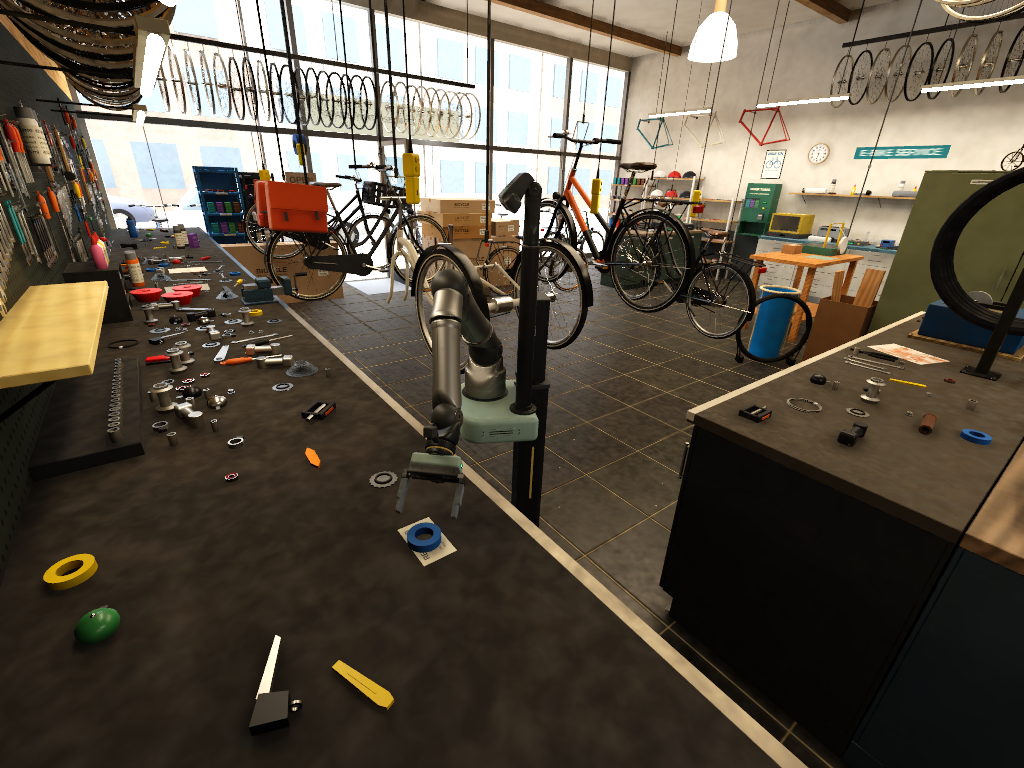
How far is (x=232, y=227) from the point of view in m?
6.038

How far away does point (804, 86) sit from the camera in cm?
727.5

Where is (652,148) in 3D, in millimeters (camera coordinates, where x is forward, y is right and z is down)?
(9420, 2867, -4806)

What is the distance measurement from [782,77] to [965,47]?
2.527 meters

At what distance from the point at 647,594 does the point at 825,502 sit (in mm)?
942

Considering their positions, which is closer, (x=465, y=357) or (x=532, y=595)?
(x=532, y=595)

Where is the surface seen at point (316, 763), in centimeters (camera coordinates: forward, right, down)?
(61.0, -25.8, 50.1)

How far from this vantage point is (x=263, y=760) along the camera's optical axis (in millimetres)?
611

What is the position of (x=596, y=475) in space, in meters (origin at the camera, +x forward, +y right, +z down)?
(2.784, 0.510, 0.552)

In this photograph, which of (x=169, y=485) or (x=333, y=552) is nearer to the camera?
(x=333, y=552)

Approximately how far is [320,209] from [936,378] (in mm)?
4107

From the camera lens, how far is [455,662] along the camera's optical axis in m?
0.743

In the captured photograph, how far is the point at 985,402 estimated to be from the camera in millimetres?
1753

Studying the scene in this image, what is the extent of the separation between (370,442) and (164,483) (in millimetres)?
496

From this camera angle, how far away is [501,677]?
28.46 inches

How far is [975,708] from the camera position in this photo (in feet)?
3.700

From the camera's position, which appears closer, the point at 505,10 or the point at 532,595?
the point at 532,595

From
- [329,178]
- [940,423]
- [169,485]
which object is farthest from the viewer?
[329,178]

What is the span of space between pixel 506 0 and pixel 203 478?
7.694 meters

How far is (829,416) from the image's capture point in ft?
5.248

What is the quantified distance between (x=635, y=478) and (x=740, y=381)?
2.059m

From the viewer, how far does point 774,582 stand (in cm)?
148.2

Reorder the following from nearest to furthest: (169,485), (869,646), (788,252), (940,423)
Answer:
(169,485) < (869,646) < (940,423) < (788,252)
